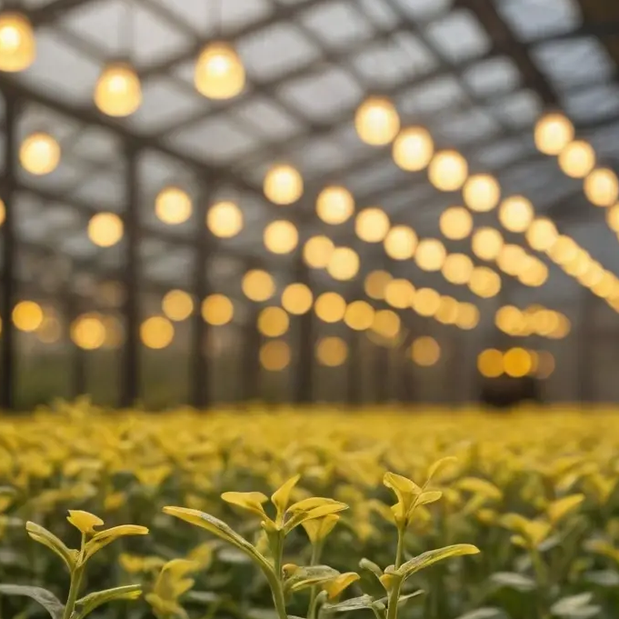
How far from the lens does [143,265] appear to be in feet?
62.5

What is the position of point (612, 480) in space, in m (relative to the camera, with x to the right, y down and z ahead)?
(0.68, 0.38, 2.47)

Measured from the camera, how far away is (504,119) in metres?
18.4

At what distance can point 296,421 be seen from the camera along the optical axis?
4761mm

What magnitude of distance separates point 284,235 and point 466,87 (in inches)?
240

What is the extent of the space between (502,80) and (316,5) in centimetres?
609

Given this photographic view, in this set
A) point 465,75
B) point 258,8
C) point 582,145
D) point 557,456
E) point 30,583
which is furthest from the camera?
point 465,75

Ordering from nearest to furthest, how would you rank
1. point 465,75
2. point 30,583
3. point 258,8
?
point 30,583 < point 258,8 < point 465,75

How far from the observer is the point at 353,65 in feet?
45.8

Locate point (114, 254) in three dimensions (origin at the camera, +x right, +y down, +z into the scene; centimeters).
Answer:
(-315, -89, 1799)

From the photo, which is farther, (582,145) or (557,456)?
(582,145)

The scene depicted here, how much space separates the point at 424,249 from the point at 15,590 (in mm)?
12689

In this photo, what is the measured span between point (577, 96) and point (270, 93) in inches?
254

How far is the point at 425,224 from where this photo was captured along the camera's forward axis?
2479cm

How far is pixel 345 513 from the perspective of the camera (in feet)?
7.12

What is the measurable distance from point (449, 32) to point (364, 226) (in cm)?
347

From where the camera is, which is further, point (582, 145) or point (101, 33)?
point (101, 33)

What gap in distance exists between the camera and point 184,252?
63.4 feet

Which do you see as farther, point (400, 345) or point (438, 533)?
point (400, 345)

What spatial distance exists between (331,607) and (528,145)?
20446mm

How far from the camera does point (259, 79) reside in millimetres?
13142

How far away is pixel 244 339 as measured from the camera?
21159 mm

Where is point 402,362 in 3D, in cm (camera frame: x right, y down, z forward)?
(228, 130, 2716)
